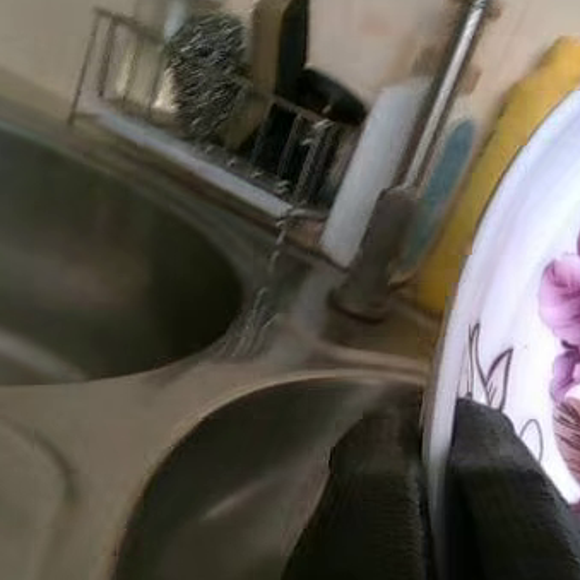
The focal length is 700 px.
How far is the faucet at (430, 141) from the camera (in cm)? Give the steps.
True size ≈ 17.2 cm
Edges: (354, 314), (486, 18)
Size in pixels = √((486 - 354)² + (314 - 18)²) = 324 px
Depth = focal length × true size / size in pixels = 700 × 17.2 / 324 = 37.2 cm
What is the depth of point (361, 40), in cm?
49.2
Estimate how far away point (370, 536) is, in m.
0.07
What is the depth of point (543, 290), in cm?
12.2
